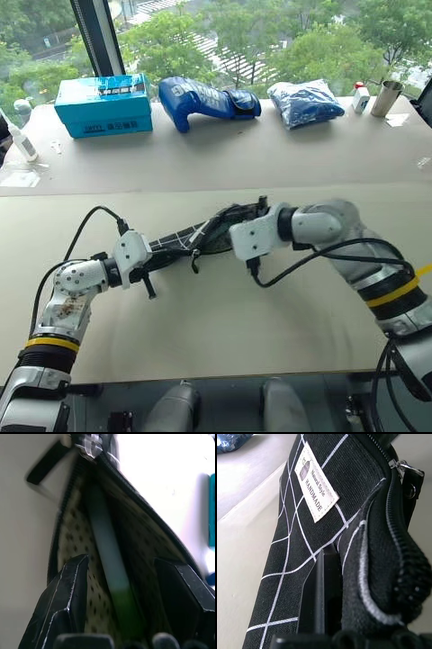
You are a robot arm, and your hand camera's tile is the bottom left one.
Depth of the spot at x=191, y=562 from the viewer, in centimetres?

It's 8.6 centimetres away.

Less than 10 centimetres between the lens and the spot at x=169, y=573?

yes

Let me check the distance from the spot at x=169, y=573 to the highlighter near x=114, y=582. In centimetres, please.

My estimate is 6.2 centimetres.

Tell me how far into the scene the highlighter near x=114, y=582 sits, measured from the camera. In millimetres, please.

It's 133 millimetres away.

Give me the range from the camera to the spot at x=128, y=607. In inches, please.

The depth is 5.2 inches.

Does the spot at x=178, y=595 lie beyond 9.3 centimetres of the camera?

no

